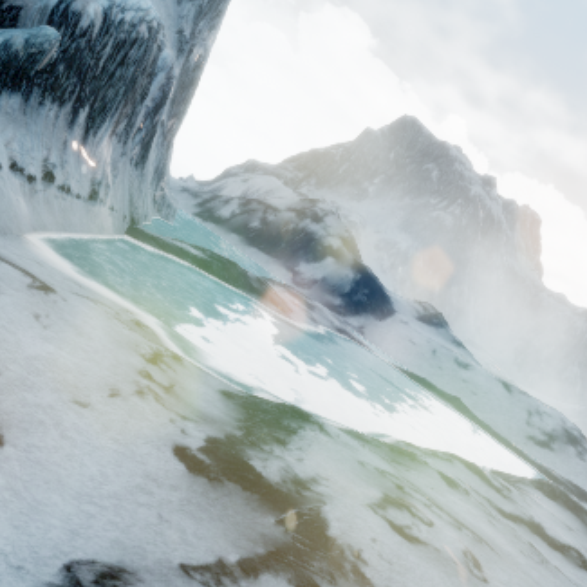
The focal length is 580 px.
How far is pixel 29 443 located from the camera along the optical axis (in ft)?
16.6

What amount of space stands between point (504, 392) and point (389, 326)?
28.5ft

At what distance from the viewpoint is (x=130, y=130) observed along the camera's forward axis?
18.3 m

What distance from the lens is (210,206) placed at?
44143mm

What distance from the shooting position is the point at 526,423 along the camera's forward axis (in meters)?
33.7

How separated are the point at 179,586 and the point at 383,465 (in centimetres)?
527

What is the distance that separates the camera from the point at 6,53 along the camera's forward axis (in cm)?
1285

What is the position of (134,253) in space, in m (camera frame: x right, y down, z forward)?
(-4.65, -1.20, 18.23)

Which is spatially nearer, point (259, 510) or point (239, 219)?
point (259, 510)

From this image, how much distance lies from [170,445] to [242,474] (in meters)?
0.81

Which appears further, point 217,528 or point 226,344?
point 226,344

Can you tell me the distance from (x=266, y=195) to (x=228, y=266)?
174ft

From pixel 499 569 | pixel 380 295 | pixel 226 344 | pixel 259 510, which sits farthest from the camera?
pixel 380 295

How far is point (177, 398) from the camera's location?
7.89 meters

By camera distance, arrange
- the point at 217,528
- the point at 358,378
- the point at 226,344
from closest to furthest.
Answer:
the point at 217,528
the point at 226,344
the point at 358,378

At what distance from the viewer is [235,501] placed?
5691mm

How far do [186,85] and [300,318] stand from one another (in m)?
13.2

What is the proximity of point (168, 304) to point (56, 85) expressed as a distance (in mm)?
5768

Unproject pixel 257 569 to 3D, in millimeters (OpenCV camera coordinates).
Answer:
(-258, 2225, 4740)

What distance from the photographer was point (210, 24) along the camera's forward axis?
2957 cm

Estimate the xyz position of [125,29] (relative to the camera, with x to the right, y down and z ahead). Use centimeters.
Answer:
(-430, -695, 1590)

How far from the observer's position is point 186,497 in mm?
5469

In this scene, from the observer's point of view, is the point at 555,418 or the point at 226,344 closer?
the point at 226,344
